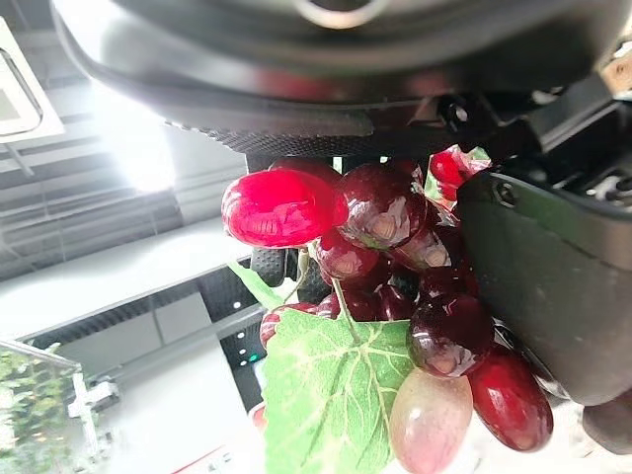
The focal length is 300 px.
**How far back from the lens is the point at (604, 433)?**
Roughly 103 mm

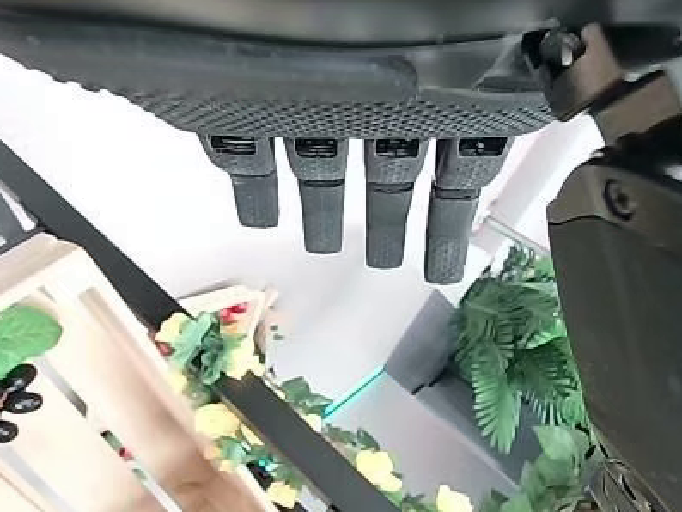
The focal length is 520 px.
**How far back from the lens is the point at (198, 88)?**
Roughly 66 mm

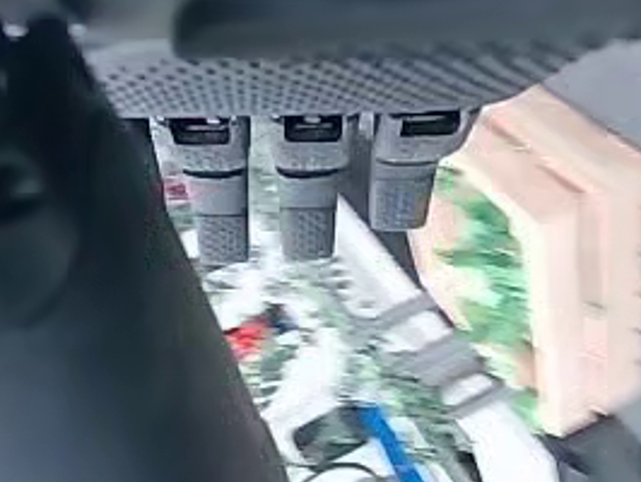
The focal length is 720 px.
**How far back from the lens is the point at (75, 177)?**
Roughly 60 mm

